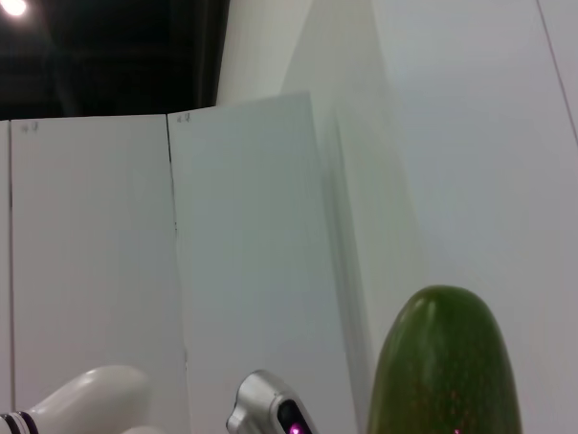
In this image, the depth of pixel (168, 289) is roughly 54 inches.
Pixel (167, 223) and pixel (537, 140) differ in depth, and the closer of them is pixel (537, 140).
For pixel (195, 362) versus pixel (477, 162), the deeper object is pixel (195, 362).
The camera's distance to pixel (470, 270) comes out to 28 inches.
